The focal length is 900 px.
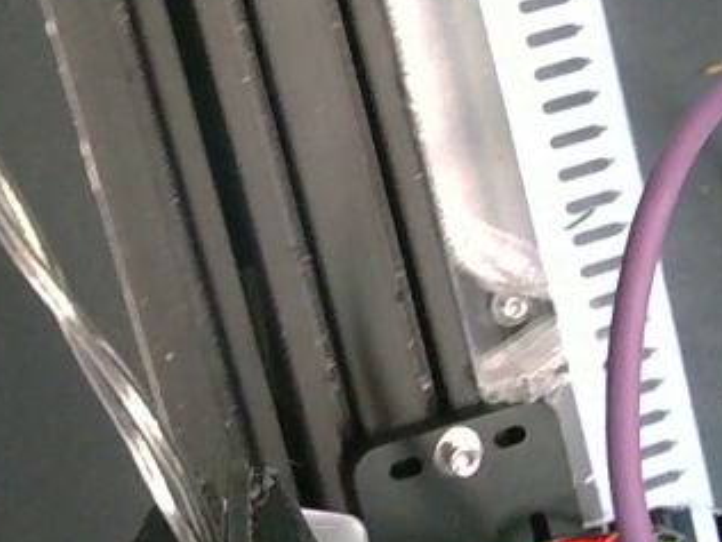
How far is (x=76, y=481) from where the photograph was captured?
11.03 inches

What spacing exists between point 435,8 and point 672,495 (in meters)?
0.183

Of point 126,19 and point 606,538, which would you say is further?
point 606,538

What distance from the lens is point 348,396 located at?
0.986 ft

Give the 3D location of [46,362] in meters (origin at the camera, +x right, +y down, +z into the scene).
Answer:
(-0.098, 0.029, 0.273)

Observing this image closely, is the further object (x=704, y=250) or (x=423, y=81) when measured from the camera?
(x=704, y=250)

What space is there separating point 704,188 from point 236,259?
15.7 centimetres

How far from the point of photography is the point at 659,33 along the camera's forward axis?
0.998 feet

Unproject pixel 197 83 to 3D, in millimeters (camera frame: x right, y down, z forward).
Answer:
(-51, -59, 276)

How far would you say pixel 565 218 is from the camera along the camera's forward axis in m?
0.304

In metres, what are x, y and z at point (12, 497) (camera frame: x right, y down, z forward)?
(-0.110, 0.072, 0.276)

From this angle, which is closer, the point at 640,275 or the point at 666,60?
the point at 640,275

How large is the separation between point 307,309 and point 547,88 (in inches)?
4.14

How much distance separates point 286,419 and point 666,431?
0.422 feet

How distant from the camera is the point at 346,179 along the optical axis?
288 millimetres

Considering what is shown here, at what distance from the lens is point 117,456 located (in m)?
0.282

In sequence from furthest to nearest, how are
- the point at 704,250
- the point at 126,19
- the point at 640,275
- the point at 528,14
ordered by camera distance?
the point at 704,250 → the point at 528,14 → the point at 126,19 → the point at 640,275

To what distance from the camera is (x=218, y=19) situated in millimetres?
273

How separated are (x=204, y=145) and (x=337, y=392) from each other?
0.300ft

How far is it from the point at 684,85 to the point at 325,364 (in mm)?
149

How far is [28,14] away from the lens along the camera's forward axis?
257 millimetres

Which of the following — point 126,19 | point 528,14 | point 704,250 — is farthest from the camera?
point 704,250

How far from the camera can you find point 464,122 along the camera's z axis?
29.2 centimetres
